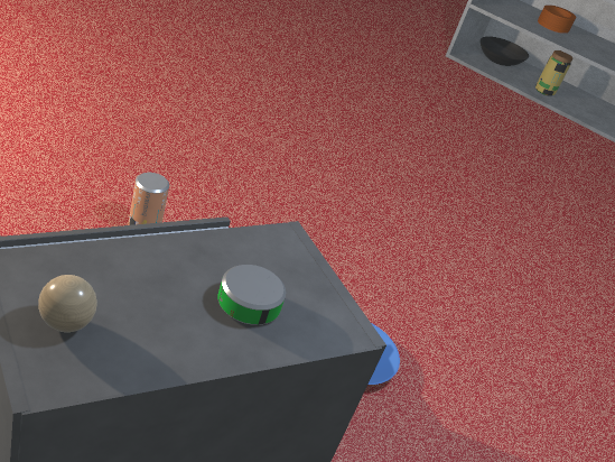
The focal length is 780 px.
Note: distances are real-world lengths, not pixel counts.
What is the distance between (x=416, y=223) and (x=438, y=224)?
0.06 metres

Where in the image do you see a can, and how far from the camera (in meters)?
[148, 199], 1.474 meters

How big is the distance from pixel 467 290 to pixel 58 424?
3.479 feet

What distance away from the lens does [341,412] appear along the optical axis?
1091mm

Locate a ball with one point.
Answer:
(67, 303)

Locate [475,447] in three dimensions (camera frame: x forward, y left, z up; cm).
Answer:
(134.6, -28.2, -36.6)

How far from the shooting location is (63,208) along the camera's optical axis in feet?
5.07

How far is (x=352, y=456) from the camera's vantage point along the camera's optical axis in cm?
125.5

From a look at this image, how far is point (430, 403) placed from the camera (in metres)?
1.40

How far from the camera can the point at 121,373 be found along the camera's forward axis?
0.87 metres

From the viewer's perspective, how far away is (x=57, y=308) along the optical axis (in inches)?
33.75

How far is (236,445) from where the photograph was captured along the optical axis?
1025 millimetres

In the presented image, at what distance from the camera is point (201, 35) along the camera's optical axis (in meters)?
2.36

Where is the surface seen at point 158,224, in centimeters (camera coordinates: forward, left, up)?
(128.8, 24.7, 1.0)
